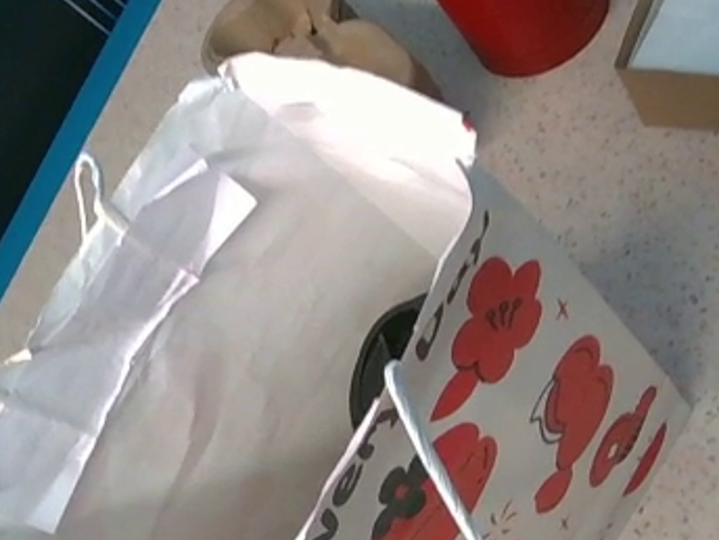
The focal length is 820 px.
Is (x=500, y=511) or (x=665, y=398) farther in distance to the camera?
(x=665, y=398)

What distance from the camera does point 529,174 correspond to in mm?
516

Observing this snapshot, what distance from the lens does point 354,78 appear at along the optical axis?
0.789 feet

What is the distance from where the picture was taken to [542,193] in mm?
506

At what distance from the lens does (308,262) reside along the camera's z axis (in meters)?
0.346

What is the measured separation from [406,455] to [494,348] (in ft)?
0.139

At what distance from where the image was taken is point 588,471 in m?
0.336

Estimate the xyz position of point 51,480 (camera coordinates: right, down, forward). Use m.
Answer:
(-0.116, 0.079, 0.295)

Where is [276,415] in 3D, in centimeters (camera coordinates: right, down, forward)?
(-3.8, 6.7, 37.5)

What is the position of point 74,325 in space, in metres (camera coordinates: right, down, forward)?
(-0.102, 0.020, 0.284)

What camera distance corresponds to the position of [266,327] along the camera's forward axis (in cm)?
35.0

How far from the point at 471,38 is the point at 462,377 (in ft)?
1.127

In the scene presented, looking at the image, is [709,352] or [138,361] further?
[709,352]

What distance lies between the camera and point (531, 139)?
1.724 feet

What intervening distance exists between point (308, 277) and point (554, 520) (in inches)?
5.48

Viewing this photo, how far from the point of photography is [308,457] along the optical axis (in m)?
0.397

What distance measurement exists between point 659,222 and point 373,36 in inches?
8.02

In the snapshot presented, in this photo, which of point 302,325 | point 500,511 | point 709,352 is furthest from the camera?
point 709,352

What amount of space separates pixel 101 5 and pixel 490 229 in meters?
0.793

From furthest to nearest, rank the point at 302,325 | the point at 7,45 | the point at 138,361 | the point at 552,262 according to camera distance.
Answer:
the point at 7,45 > the point at 302,325 > the point at 138,361 > the point at 552,262

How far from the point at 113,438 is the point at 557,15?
35.4 cm

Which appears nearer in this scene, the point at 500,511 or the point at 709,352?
the point at 500,511

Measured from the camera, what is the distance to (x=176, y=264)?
305 millimetres
